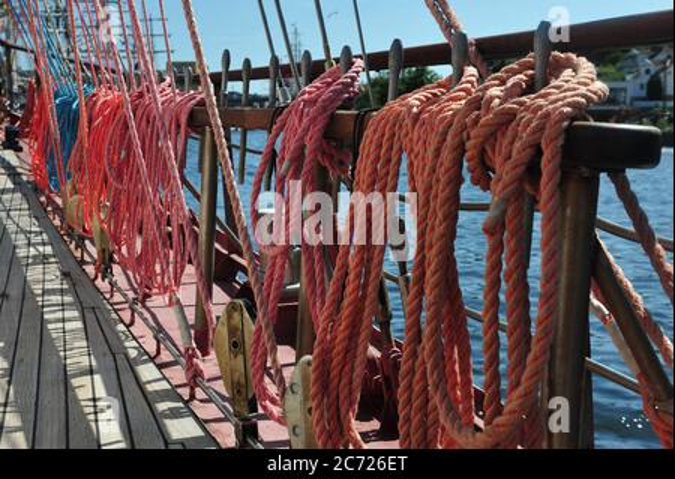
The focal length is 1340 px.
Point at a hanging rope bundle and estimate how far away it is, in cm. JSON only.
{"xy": [435, 274], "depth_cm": 318.3}
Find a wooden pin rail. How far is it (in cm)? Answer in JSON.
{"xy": [578, 135], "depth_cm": 290.3}
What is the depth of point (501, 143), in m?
3.040
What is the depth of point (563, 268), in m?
2.984
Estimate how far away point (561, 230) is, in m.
2.978
